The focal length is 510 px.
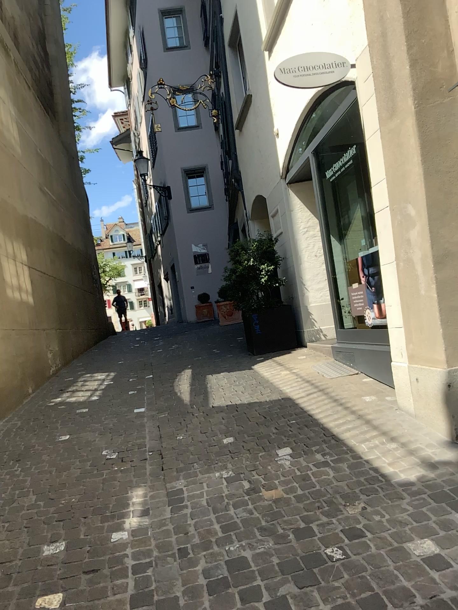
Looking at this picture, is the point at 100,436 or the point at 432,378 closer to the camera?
the point at 432,378

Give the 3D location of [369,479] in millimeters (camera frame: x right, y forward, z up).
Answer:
(779, 2844, -980)

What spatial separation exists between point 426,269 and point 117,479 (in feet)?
7.90

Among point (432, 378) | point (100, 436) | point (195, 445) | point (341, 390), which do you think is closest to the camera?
point (432, 378)

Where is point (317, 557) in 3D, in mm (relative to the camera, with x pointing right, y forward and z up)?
(381, 2227, -1111)

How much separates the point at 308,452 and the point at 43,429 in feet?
8.26

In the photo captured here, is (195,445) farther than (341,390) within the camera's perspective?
No

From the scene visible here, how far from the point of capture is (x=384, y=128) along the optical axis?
11.5ft

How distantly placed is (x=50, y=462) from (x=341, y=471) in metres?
2.13

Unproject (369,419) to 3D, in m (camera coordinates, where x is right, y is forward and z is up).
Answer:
(1.02, 3.73, -0.85)

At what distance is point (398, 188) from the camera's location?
136 inches

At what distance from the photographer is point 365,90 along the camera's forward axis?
3836 mm

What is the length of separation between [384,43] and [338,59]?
657 millimetres

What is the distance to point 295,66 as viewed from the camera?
4.16m

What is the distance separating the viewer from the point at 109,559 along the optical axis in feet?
7.93

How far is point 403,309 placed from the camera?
3.50 metres

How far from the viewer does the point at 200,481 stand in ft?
10.3

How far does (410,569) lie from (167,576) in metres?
1.03

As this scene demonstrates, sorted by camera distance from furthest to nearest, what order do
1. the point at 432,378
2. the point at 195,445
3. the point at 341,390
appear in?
the point at 341,390 > the point at 195,445 > the point at 432,378

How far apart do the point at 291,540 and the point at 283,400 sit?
6.94 ft

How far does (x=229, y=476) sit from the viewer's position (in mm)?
3154

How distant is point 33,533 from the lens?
8.92 ft
